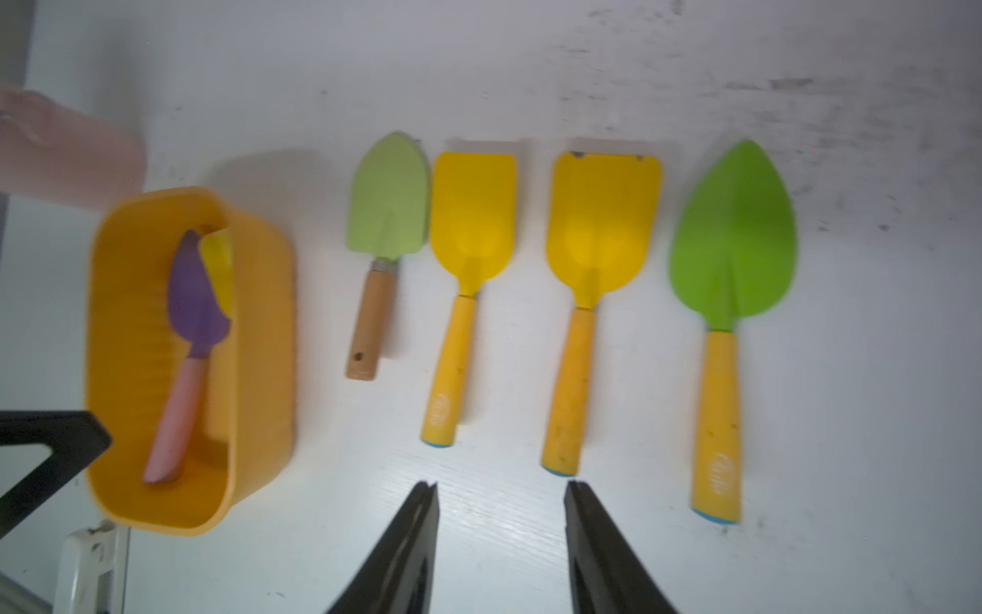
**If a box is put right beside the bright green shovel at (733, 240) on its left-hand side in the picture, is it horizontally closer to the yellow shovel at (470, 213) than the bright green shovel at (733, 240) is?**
yes

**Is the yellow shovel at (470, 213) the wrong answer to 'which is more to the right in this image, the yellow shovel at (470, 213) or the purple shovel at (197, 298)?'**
no

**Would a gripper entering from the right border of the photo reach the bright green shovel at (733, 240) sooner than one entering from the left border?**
yes

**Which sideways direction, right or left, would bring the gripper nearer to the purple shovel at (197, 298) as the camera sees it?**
left

